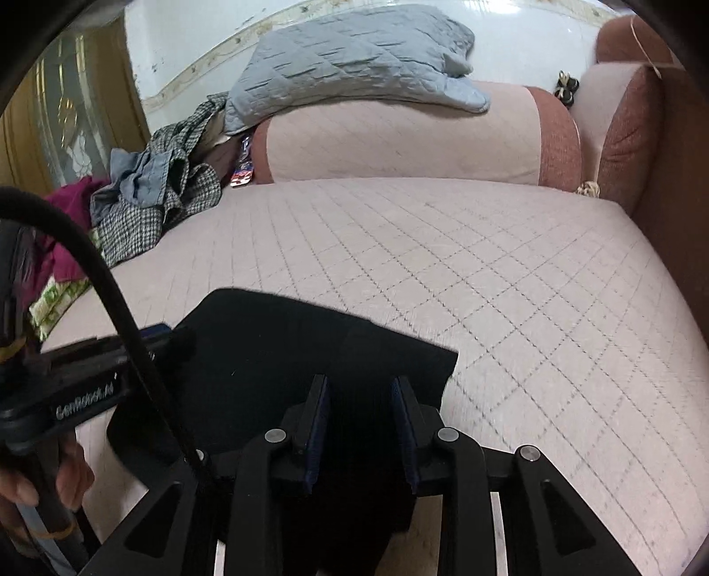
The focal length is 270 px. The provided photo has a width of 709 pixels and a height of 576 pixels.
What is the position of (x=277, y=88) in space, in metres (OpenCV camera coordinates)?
(-0.186, -0.524, 0.452)

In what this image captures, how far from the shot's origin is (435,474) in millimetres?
65

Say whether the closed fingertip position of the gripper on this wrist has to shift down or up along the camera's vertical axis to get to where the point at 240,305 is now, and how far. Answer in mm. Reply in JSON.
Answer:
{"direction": "up", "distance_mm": 42}

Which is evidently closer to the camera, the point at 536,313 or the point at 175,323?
the point at 536,313

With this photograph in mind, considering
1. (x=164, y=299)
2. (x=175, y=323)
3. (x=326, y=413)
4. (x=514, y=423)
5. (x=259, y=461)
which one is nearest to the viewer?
(x=259, y=461)

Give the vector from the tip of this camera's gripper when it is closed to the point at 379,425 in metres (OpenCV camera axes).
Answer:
(0.009, 0.015, -0.013)

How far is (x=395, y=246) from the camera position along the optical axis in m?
0.28

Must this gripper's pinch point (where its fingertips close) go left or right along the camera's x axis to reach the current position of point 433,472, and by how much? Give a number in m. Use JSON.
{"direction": "right", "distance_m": 0.021}

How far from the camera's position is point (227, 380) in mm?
142

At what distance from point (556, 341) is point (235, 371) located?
220 millimetres

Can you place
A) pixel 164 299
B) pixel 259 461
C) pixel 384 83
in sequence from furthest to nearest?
pixel 384 83 > pixel 164 299 > pixel 259 461

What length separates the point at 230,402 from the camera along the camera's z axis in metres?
0.13

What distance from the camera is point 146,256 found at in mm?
424

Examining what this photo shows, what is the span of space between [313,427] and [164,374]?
0.447ft

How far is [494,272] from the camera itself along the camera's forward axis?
0.23 meters

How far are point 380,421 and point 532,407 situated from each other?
9.8 cm

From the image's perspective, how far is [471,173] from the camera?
43.2 cm

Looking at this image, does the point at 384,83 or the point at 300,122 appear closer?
the point at 384,83

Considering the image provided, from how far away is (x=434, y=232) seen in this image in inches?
11.34

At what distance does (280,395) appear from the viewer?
5.13 inches

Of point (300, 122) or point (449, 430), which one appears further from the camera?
point (300, 122)

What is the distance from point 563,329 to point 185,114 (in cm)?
146.1

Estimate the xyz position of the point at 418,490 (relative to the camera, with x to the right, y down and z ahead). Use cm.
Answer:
(1.8, 5.1, 6.4)

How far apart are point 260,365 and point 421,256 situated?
0.610 feet

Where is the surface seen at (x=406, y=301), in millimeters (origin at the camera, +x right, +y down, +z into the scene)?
(41, -10, 220)

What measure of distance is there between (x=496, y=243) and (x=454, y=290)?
93mm

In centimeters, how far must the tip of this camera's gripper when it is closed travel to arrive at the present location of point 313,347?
3.2
